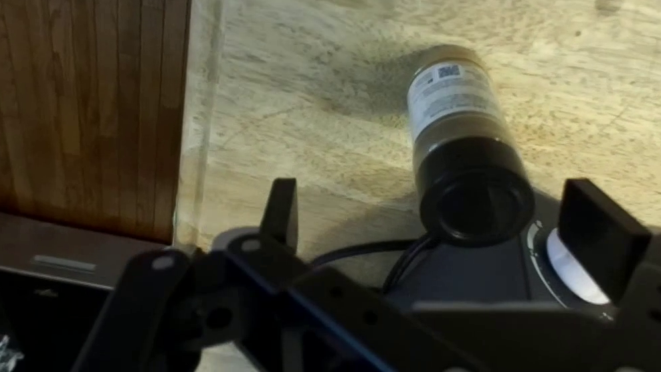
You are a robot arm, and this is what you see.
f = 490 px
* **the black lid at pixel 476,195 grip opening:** 4.0 cm
